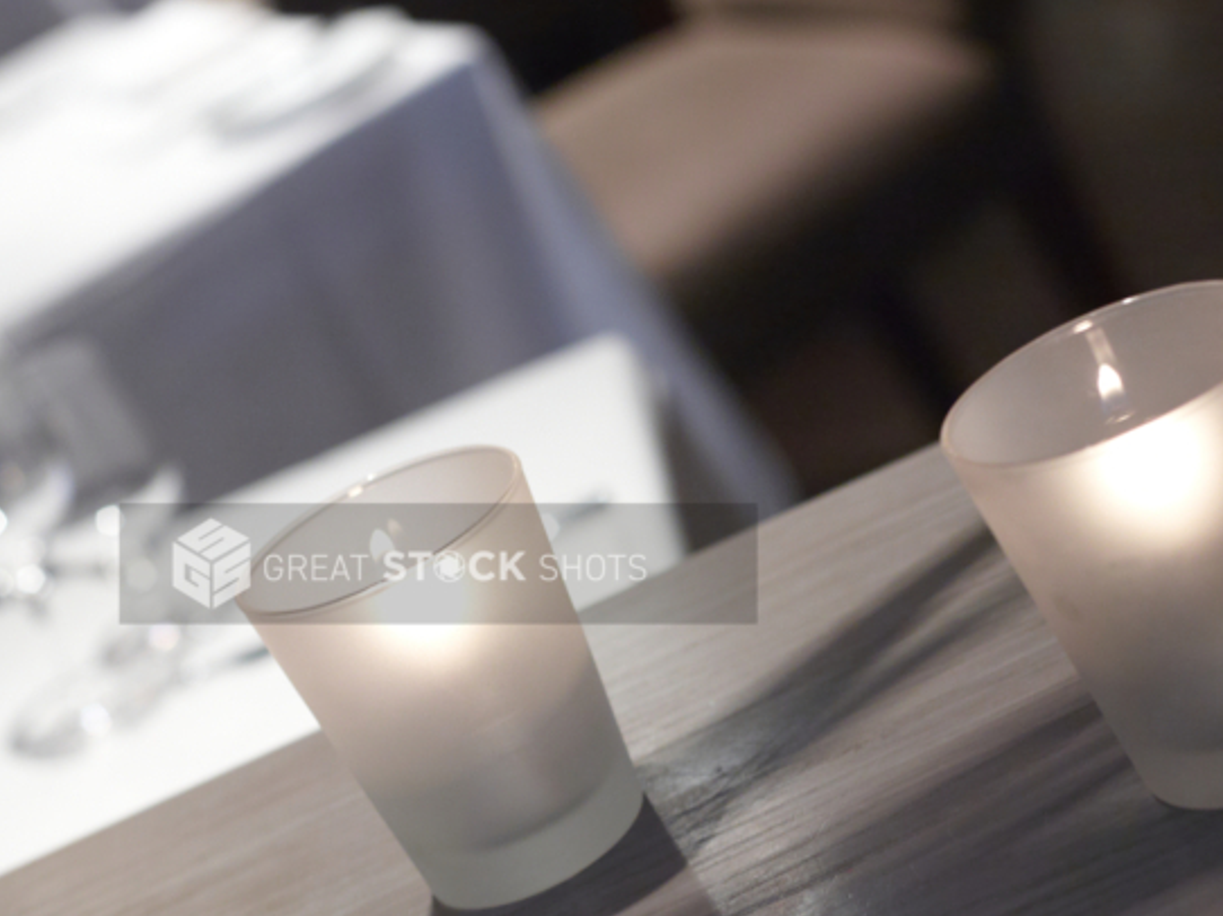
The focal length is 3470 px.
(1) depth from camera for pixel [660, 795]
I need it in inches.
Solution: Roughly 49.3 inches from the viewpoint.
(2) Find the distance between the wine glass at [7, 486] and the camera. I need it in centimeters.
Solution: I'd estimate 164.3 centimeters.
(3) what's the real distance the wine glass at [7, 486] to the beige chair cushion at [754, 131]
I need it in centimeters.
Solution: 133.7 centimeters
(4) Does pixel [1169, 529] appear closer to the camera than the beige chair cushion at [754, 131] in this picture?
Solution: Yes.
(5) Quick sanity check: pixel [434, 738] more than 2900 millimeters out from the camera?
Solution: No.
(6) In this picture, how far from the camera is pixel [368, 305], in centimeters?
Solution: 238.5 centimeters from the camera.
